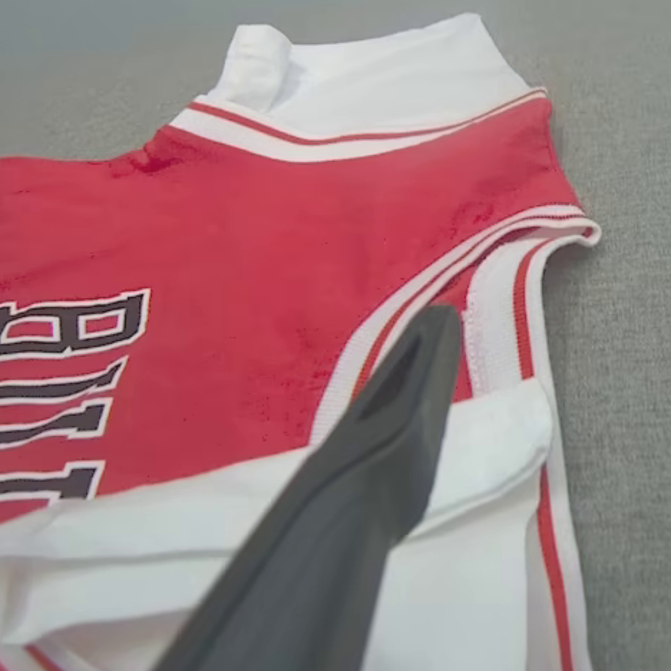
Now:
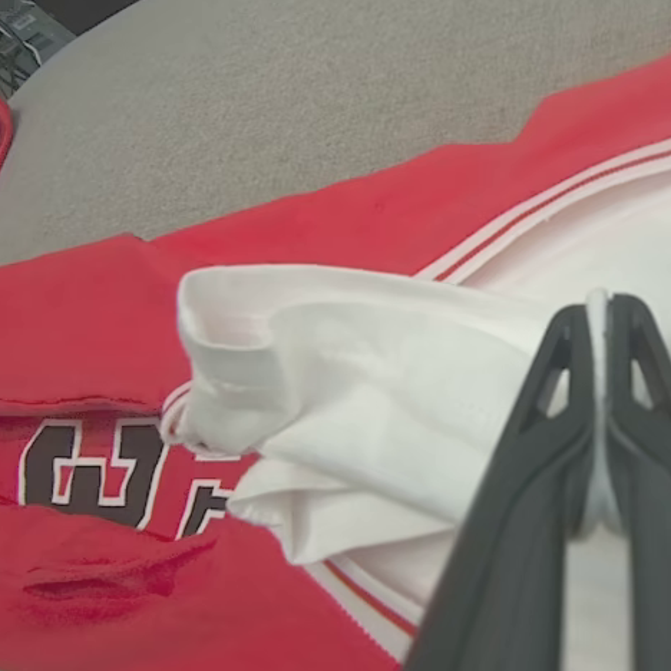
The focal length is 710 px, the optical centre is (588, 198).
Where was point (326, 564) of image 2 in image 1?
[33, 650]
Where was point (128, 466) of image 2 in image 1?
out of view
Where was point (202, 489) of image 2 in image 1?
out of view
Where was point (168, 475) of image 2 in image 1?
out of view
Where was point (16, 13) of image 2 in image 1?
out of view
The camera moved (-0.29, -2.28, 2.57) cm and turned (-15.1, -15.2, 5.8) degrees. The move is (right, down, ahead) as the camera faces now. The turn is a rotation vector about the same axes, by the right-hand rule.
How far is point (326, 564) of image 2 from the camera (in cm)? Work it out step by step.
Same point in image 1: (33, 650)
Lens distortion: too large to triangulate
Depth by eye: about 16.1 cm
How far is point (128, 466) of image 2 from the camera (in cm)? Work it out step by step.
Same point in image 1: out of view, so can't triangulate
Depth by eye: about 22.7 cm
